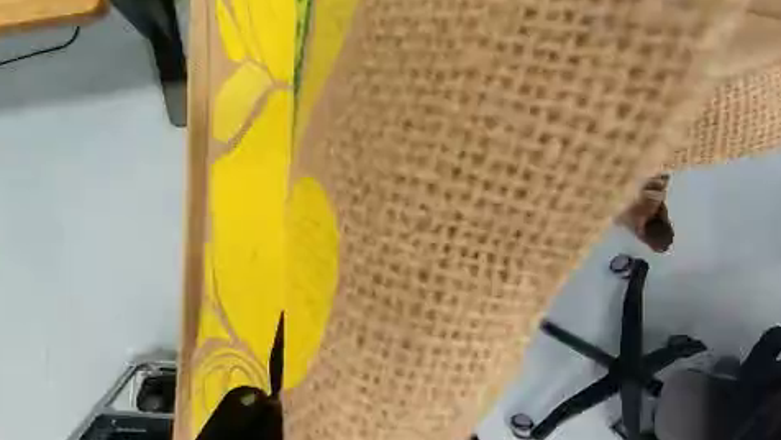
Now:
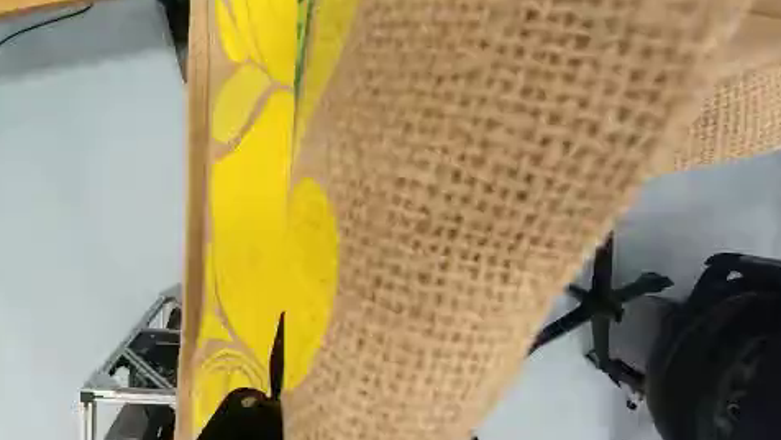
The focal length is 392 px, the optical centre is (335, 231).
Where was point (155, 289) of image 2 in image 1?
[126, 353]
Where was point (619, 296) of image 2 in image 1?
[649, 363]
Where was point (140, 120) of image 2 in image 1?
[120, 164]
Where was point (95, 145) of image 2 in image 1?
[68, 190]
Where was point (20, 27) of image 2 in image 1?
out of view
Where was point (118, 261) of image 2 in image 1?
[87, 321]
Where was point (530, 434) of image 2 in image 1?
out of view
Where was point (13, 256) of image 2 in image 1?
out of view
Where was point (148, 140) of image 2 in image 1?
[128, 186]
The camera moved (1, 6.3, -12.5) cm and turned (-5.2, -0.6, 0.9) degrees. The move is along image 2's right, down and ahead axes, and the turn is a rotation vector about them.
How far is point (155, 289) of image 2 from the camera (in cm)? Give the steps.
Same point in image 1: (126, 353)
Lens distortion: small
Corrected for the turn = (126, 353) rotated by (5.2, 0.6, -0.9) degrees = (138, 318)
Shift in y = 318 - 289 = 29 px
Pixels from centre = 318 - 231 = 87 px
Depth = (focal length · move down - pixels from centre · move ahead) / shift = (392 · 6.3 - 87 · (-12.5)) / 29 = (2469.6 - (-1087.5)) / 29 = 3557.1 / 29 = 122.7 cm
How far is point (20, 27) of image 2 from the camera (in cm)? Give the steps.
Same point in image 1: out of view, so can't triangulate
Depth ≈ 102.7 cm
